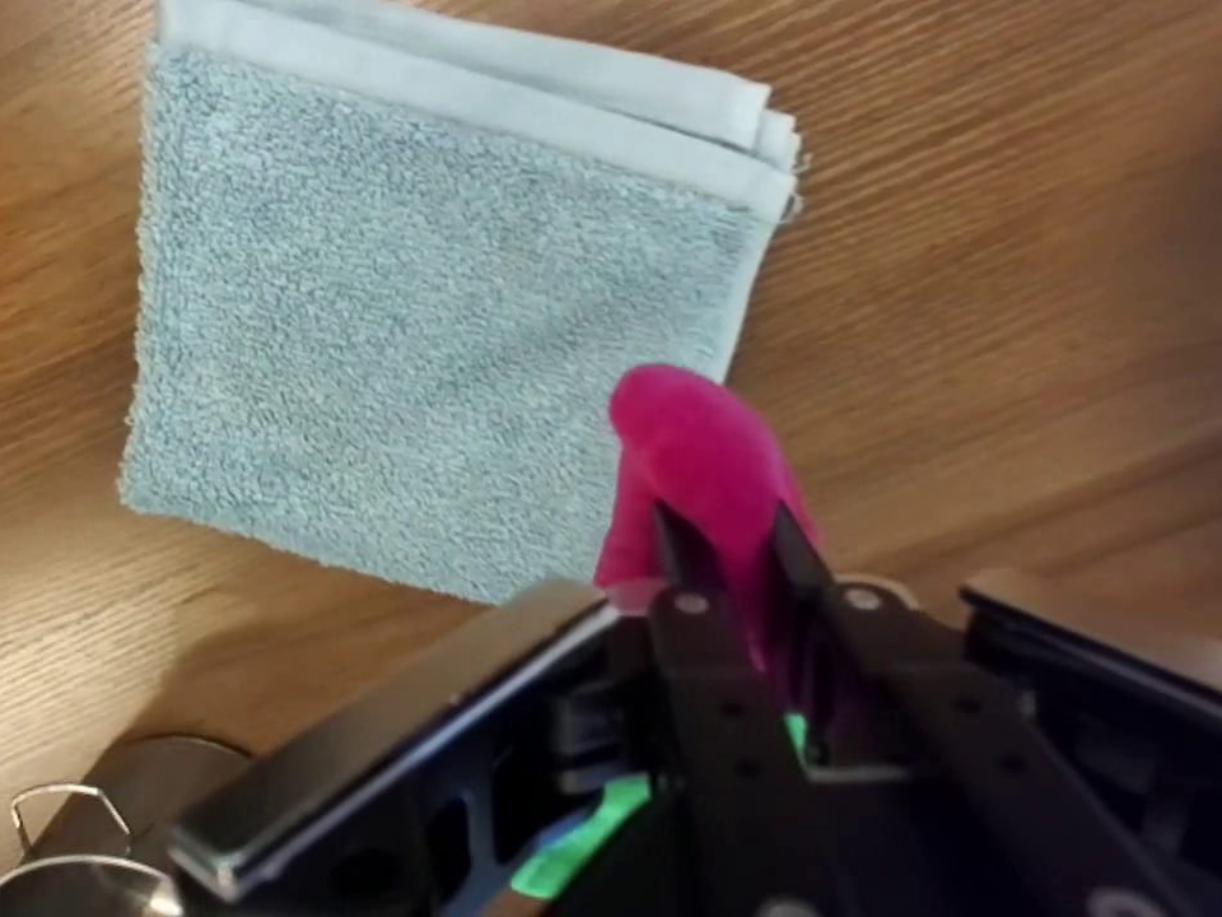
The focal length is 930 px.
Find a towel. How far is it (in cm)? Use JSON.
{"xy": [467, 205], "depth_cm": 26.4}
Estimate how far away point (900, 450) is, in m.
0.307
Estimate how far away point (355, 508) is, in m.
0.299
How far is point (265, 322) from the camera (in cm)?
28.1
